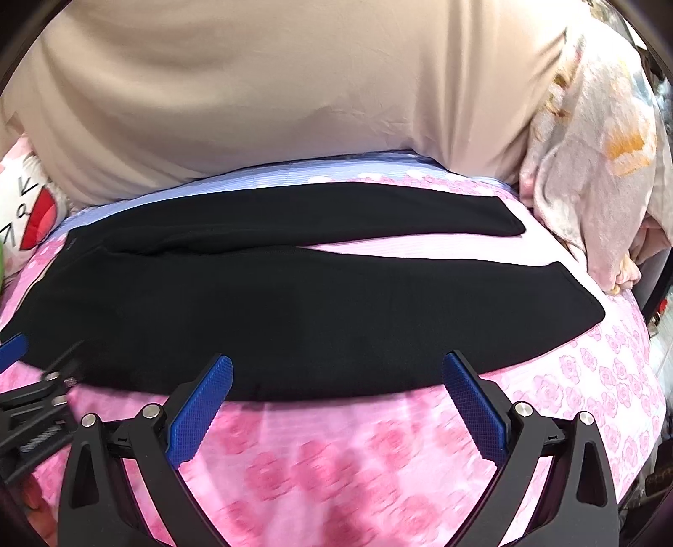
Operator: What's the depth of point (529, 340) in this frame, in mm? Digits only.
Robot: 198
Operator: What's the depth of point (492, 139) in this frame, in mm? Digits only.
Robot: 437
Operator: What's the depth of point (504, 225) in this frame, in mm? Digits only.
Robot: 354
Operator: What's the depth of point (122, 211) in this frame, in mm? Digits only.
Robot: 395
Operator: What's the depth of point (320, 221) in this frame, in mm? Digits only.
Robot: 332
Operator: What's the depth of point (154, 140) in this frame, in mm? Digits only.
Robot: 363
